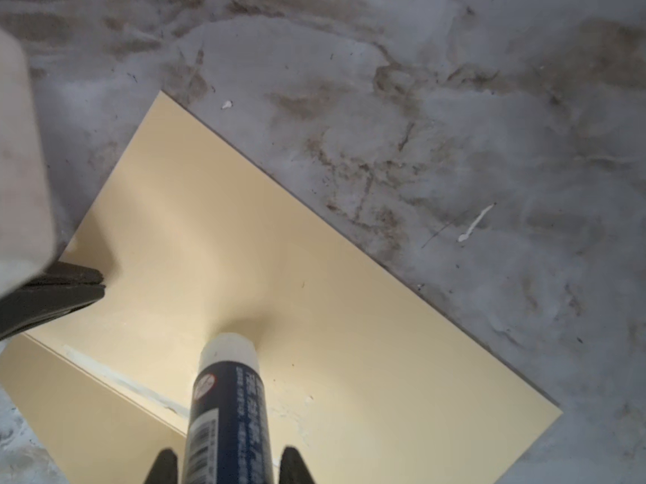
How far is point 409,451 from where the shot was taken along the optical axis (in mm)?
191

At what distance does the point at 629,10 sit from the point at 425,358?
5.67 inches

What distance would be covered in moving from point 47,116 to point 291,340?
0.129 meters

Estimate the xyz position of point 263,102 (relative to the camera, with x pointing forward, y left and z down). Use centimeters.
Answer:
(14.3, 2.3, -4.9)

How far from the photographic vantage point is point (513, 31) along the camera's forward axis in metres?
0.164

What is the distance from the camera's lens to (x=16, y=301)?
0.091 m

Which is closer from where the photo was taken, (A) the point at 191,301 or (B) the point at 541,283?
(A) the point at 191,301

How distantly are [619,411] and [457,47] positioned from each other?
6.89 inches

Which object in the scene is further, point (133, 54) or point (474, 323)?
point (474, 323)

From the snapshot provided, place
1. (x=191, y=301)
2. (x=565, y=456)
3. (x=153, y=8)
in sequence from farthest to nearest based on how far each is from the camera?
(x=565, y=456) > (x=191, y=301) > (x=153, y=8)

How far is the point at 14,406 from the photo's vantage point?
0.138 m

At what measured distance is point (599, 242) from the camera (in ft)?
0.632

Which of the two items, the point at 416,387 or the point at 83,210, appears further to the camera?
the point at 416,387

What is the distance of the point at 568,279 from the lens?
0.193 m

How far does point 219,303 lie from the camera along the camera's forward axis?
153 mm

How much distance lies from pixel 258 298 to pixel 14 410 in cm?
11.9

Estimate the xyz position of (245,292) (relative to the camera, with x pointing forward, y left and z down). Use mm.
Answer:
(155, 33, 20)

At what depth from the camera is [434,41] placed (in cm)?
15.7

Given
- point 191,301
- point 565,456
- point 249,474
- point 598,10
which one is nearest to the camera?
point 249,474

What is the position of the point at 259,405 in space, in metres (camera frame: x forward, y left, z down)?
(0.114, 0.020, 0.047)

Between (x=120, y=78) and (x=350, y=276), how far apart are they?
4.57 inches

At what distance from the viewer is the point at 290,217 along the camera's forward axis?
0.154 m

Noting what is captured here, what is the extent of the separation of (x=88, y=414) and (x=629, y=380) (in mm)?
246
